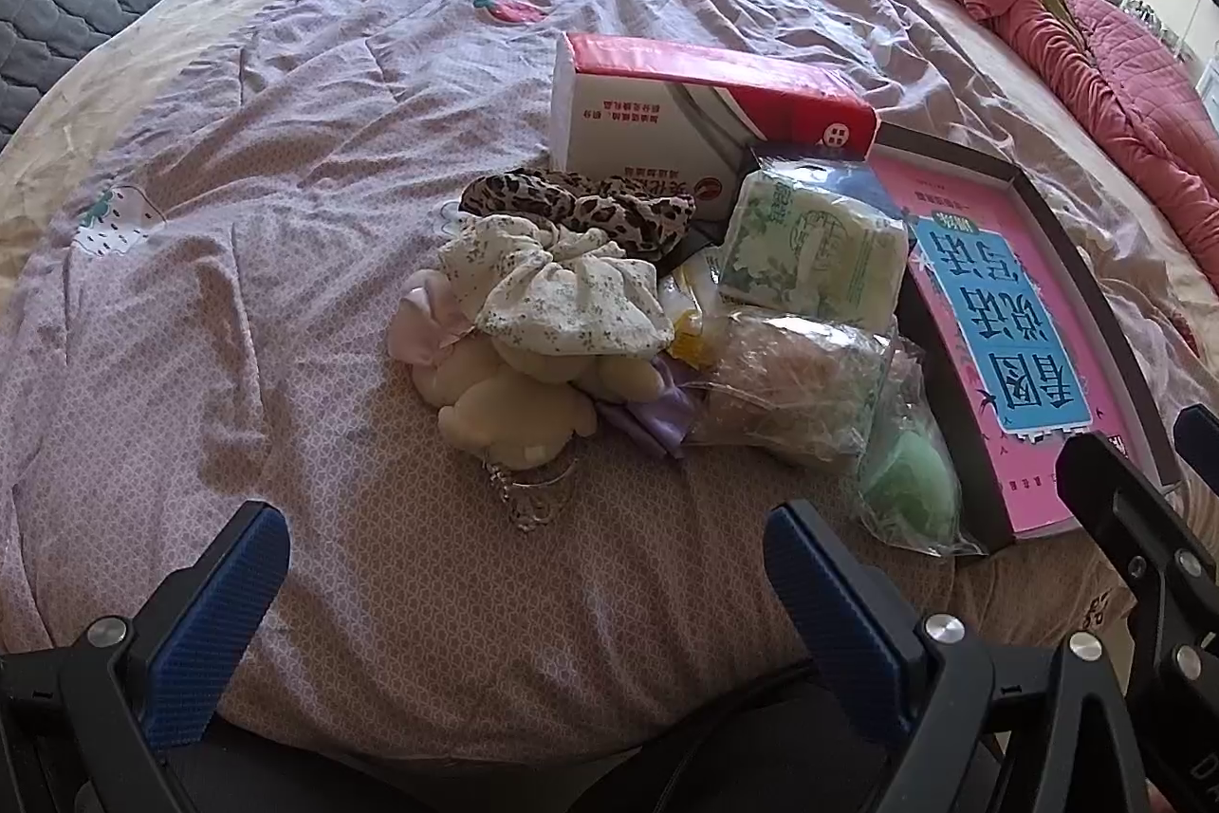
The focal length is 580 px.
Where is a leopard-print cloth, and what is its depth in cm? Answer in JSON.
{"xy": [638, 221], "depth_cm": 23.3}
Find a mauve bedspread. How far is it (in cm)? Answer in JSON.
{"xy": [185, 376], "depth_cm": 23.1}
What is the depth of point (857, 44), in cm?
53.1
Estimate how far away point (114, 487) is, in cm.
19.3
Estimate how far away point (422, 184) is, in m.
0.307
